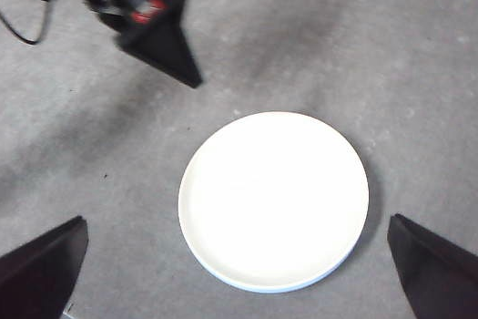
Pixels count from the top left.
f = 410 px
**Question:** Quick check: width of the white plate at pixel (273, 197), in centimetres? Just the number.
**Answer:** 20.2

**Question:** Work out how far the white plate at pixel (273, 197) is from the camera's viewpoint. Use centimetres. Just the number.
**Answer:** 46.2

